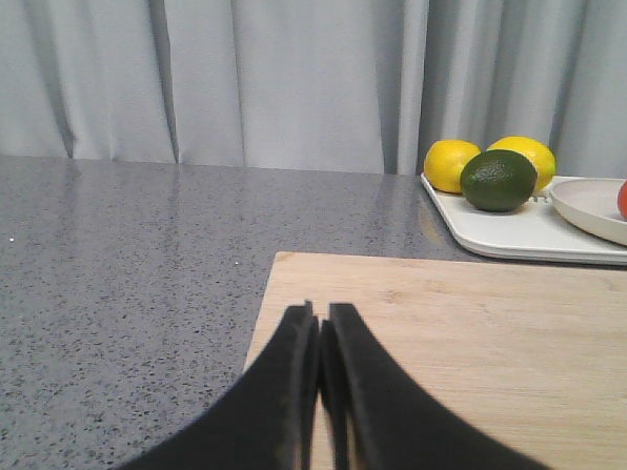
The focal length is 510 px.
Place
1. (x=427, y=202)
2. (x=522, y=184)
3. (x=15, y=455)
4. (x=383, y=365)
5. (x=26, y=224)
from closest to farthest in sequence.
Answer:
(x=383, y=365)
(x=15, y=455)
(x=26, y=224)
(x=522, y=184)
(x=427, y=202)

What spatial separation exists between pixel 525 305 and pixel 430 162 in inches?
12.23

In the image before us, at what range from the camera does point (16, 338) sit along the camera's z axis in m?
0.295

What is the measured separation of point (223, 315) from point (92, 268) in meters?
0.125

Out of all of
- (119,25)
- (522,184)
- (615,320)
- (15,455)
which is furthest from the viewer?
(119,25)

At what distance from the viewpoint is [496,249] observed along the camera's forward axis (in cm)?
42.9

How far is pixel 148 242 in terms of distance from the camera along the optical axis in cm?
43.8

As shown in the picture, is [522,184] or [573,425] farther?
[522,184]

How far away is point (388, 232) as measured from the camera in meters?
0.484

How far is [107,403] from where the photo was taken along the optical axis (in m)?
0.247

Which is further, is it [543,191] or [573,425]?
[543,191]

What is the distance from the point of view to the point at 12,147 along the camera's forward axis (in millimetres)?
690

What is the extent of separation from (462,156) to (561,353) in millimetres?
340

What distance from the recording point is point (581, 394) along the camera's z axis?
0.817ft

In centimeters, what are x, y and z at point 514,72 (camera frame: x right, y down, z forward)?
(27.1, -22.0, 68.9)

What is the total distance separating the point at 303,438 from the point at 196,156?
0.646 meters

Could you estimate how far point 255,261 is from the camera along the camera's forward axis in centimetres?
40.9

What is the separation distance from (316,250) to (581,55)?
50.2 centimetres

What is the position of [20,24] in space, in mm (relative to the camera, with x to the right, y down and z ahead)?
(-358, -257, 631)

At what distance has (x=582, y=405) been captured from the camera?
0.242 metres

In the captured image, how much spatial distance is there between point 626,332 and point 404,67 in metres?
0.448

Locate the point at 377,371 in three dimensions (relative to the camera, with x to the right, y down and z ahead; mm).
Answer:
(11, 23, 88)

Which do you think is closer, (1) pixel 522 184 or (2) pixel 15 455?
(2) pixel 15 455
